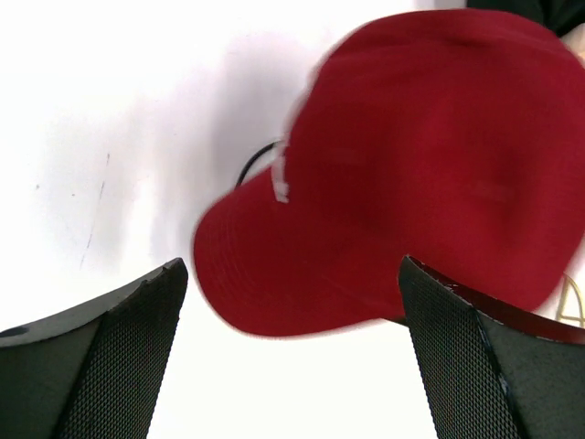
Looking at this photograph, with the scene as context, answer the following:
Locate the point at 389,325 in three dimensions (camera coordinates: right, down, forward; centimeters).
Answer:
(11.4, 12.2, 41.4)

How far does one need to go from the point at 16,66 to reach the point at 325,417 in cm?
42.1

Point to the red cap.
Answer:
(430, 165)

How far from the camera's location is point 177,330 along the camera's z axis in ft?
1.029

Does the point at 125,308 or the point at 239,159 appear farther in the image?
the point at 239,159

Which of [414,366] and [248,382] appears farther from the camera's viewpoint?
[414,366]

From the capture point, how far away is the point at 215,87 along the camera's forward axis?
0.347 m

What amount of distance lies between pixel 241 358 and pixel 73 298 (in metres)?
0.153

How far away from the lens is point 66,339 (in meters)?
0.073

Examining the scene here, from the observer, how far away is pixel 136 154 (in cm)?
31.1

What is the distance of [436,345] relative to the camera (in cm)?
11.2

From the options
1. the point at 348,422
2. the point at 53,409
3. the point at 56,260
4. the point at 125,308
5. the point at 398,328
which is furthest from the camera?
the point at 398,328

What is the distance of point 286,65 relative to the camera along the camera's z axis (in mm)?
383

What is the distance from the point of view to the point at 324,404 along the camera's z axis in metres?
0.370

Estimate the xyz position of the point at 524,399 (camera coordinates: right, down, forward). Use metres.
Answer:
(0.046, 0.035, 0.069)

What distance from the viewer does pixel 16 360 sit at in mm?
60

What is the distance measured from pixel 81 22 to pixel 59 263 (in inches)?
8.00

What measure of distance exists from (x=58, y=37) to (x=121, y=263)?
0.632 feet
